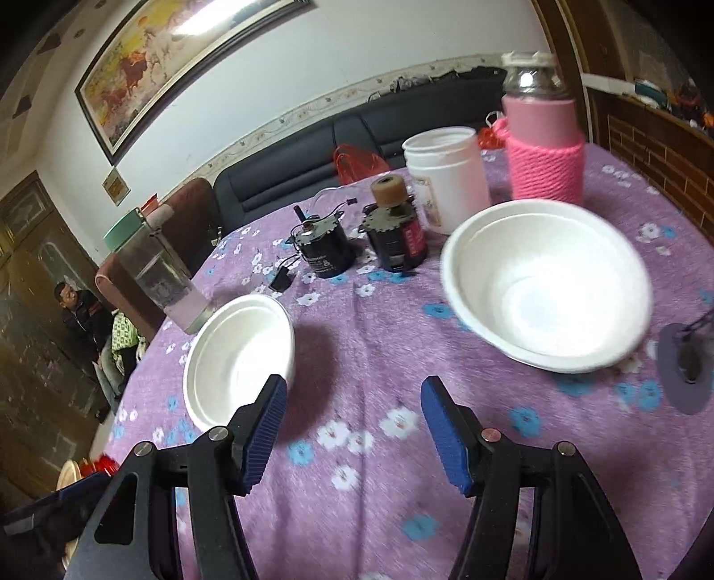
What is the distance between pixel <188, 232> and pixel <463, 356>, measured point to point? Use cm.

162.9

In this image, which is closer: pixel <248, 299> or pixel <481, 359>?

pixel <481, 359>

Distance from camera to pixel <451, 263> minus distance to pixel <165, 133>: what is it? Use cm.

-108.6

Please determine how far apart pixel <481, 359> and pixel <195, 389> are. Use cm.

25.1

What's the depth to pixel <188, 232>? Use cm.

134.8

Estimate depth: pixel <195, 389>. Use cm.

22.4

